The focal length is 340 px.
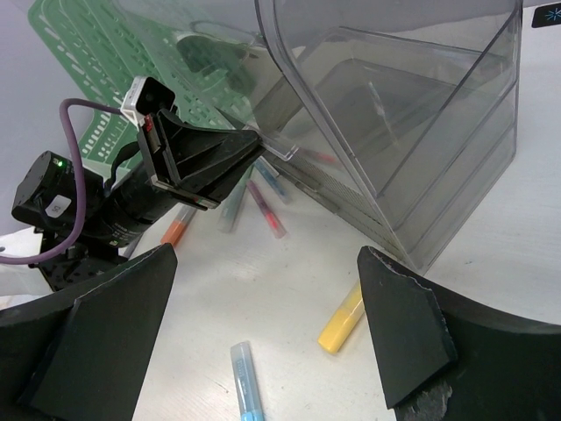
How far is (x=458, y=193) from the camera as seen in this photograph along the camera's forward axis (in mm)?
293

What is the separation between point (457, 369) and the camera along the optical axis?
6.9cm

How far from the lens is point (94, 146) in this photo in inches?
25.80

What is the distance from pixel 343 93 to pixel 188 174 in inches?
7.51

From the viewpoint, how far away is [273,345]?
387mm

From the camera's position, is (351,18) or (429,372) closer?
(429,372)

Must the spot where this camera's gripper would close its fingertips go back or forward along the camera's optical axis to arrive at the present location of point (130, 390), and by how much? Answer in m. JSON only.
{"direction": "back", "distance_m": 0.042}

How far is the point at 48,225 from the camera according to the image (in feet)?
1.065

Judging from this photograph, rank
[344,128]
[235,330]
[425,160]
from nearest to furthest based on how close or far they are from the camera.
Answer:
[344,128] → [425,160] → [235,330]

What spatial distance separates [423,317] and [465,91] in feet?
0.624

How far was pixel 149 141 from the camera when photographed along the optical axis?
327 millimetres

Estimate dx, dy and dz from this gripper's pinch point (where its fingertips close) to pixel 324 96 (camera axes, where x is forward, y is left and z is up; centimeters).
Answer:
(1.1, -2.7, 7.3)

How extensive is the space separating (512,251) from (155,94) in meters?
0.385

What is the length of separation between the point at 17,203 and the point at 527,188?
47.7 centimetres

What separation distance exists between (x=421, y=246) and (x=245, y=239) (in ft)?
0.811

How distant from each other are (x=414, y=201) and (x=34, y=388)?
0.242 metres

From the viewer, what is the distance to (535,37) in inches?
15.34

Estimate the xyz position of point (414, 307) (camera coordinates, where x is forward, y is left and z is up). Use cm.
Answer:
(9.0, -3.5, -2.4)

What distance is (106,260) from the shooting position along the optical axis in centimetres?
36.8

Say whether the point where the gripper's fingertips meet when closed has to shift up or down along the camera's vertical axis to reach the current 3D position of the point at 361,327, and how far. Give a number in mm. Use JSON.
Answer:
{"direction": "down", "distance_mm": 97}

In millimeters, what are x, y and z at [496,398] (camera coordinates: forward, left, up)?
(60, -38, -32)

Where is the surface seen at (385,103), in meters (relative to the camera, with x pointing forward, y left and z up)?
(0.183, -0.056, 0.060)

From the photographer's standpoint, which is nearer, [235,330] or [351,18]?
[351,18]

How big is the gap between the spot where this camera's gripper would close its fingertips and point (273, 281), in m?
0.282

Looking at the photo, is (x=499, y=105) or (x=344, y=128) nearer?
(x=344, y=128)

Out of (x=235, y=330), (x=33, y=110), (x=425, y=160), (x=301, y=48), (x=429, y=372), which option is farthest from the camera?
(x=33, y=110)

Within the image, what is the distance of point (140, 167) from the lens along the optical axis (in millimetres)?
334
